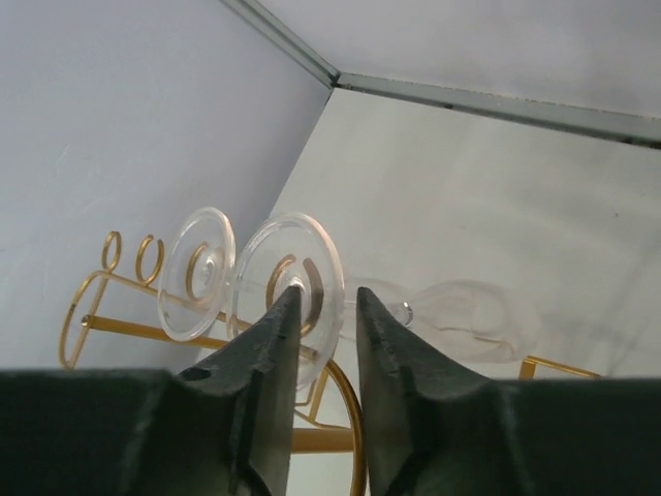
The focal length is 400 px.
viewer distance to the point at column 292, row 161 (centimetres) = 82.0
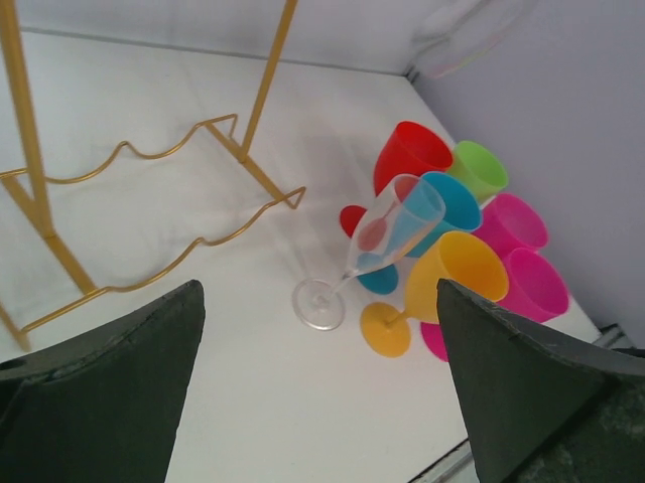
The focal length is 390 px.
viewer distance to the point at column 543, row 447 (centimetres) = 7.8
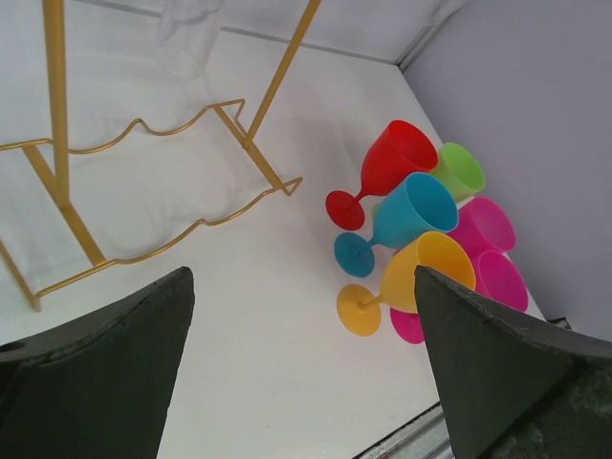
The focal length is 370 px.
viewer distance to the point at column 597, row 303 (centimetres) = 72.3
